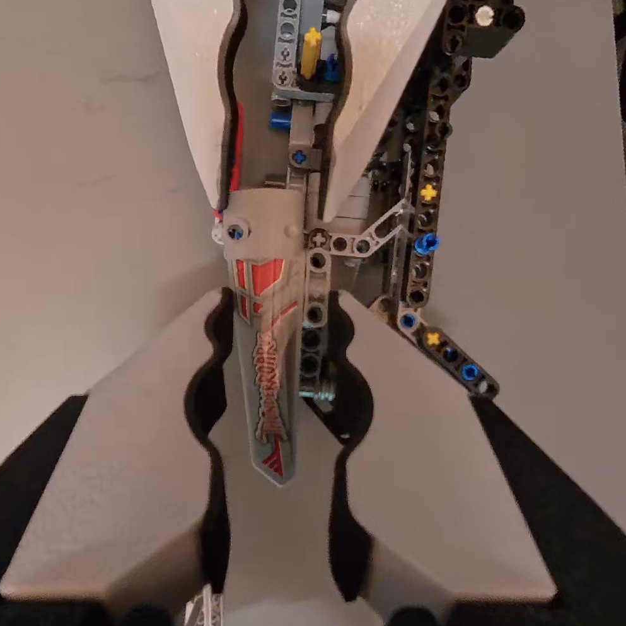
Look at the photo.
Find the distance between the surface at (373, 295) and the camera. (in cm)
19.8 cm.

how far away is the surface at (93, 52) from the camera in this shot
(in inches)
7.5 in.

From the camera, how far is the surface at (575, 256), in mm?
249 mm.

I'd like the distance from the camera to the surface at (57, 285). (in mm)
185 mm.

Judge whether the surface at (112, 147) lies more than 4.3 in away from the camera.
Yes.

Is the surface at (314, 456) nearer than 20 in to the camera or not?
Yes.

